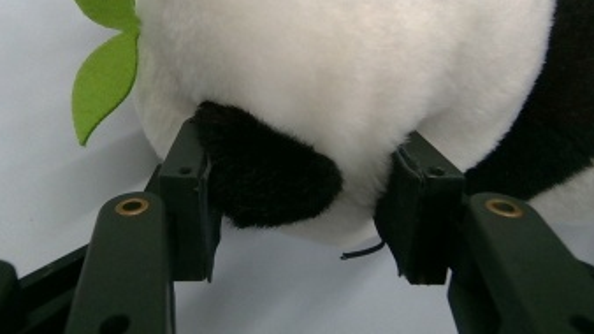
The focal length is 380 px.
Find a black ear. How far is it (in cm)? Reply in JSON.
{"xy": [266, 176], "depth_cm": 8.4}
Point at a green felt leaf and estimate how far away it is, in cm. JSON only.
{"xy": [106, 79], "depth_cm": 11.4}
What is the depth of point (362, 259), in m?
0.159
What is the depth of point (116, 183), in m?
0.139
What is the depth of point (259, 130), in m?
0.087
